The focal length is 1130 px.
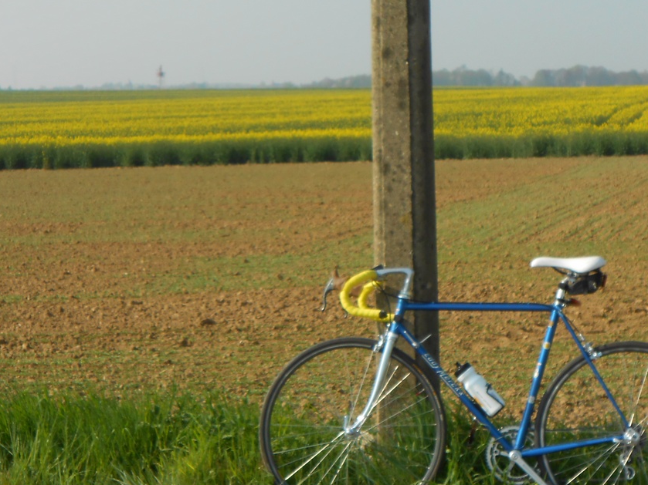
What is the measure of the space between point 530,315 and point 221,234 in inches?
381

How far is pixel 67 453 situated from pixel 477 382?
187 cm

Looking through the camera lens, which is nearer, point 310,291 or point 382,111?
point 382,111

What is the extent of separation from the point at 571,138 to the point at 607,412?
35.8 m

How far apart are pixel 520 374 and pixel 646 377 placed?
172 inches

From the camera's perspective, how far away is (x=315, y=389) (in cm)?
475

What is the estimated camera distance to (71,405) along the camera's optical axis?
563 centimetres

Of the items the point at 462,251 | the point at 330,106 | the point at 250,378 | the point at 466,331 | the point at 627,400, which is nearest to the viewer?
the point at 627,400

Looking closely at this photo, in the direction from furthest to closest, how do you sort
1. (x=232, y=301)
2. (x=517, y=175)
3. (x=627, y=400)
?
1. (x=517, y=175)
2. (x=232, y=301)
3. (x=627, y=400)

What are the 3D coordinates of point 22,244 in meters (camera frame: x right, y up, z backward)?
(-5.20, -0.04, -19.29)

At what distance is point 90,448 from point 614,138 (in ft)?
119

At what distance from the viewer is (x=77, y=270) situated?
16.3 metres

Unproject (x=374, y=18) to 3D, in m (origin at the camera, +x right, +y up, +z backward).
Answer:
(0.23, 1.03, -5.12)

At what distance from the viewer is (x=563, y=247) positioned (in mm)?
17202

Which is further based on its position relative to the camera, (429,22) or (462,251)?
(462,251)

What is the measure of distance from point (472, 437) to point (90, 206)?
21.9 meters

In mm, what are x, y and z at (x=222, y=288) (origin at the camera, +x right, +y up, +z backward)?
(-1290, -588, -14356)

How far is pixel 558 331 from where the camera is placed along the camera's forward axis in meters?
10.9

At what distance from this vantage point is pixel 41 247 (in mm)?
18940

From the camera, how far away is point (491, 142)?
39632 mm

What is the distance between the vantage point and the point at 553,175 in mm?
31499

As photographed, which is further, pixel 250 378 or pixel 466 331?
pixel 466 331

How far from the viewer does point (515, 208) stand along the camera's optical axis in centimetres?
2314
